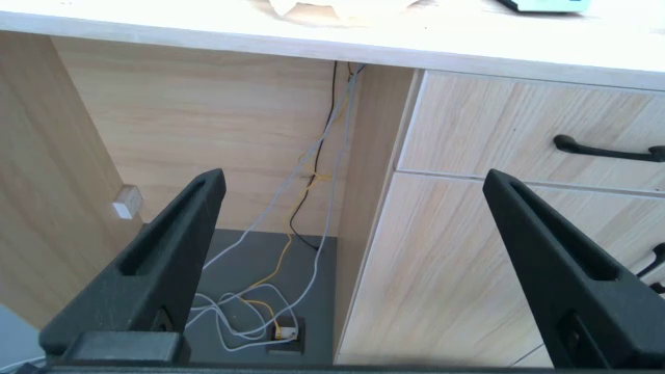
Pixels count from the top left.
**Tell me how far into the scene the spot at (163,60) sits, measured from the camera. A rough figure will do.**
0.80 meters

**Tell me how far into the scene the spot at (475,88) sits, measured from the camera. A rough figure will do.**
0.34 meters

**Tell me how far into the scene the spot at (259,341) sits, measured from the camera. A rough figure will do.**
1.01 meters

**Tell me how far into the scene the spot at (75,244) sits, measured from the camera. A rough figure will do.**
0.90 meters

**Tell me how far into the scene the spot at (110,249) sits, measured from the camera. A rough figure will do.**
1.05 meters

